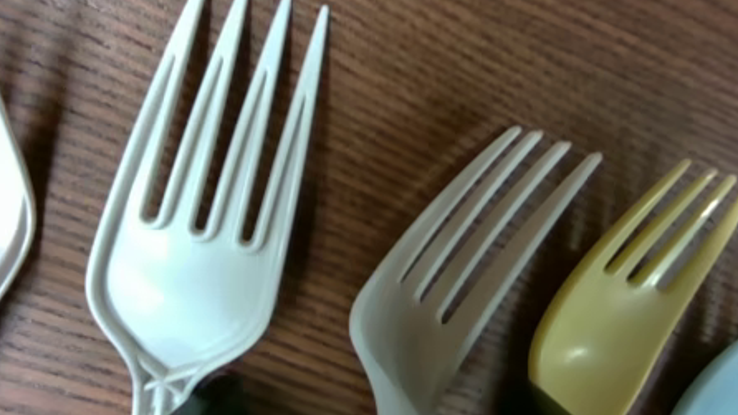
Query: For pointing straight at the white plastic fork at x=182, y=281, is the needed shift up or down in the camera frame?
Result: Up
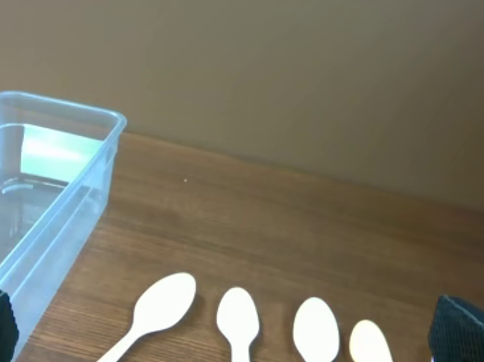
Query: For pointing straight at the spoon at x=315, y=325, is the needed shift up or down in the camera frame?
Result: Down
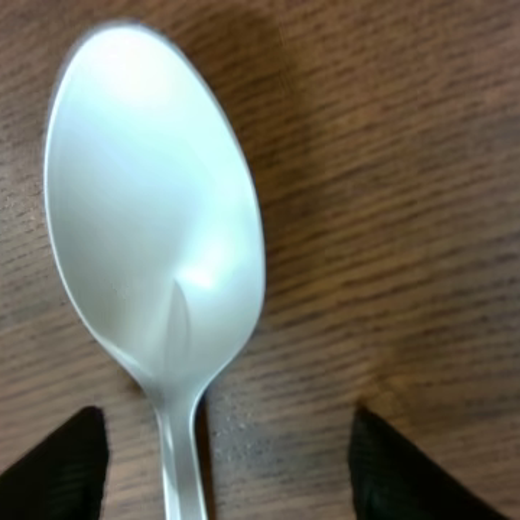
Query: For pointing straight at the spoon at x=153, y=218, is the needed shift up or down in the camera frame?
Result: Up
